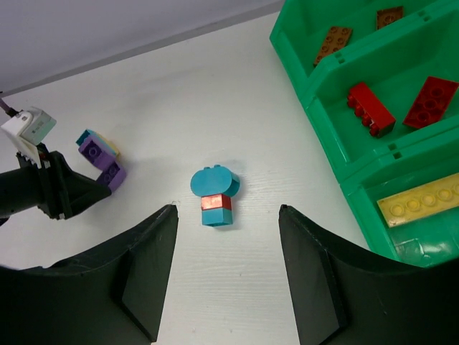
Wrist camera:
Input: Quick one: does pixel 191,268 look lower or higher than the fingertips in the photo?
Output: lower
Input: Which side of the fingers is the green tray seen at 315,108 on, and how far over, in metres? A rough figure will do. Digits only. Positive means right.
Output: +0.11
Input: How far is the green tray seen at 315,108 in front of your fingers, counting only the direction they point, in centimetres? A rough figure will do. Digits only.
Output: 20
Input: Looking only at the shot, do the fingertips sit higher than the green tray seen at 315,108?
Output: no
